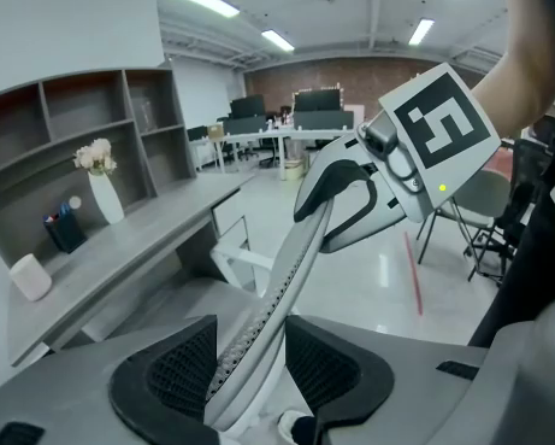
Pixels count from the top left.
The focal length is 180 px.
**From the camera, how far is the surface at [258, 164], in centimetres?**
388.9 centimetres.

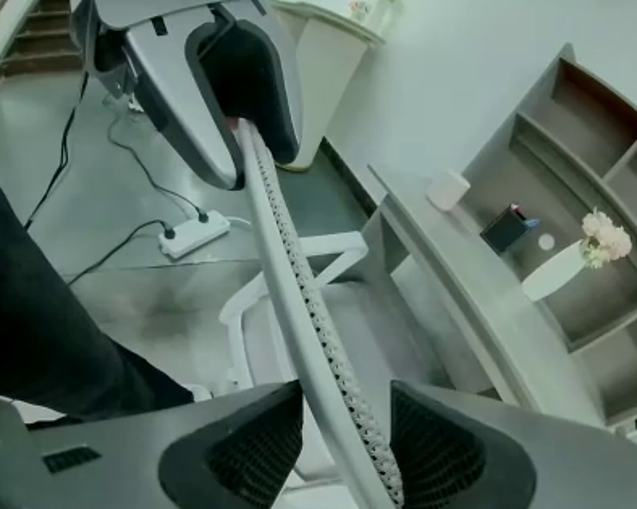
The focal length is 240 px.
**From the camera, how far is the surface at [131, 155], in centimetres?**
88.3 centimetres.

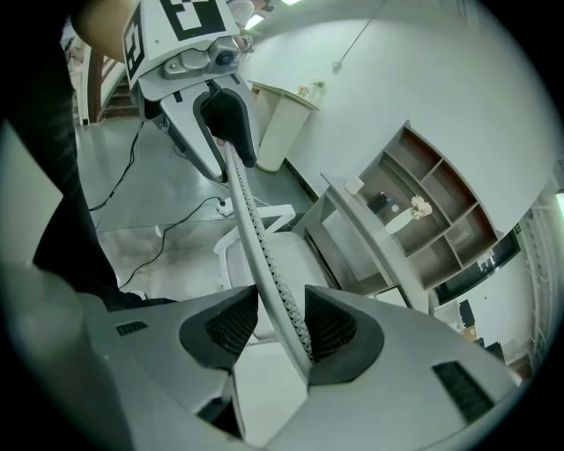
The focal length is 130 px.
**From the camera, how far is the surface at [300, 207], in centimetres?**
121.4 centimetres.

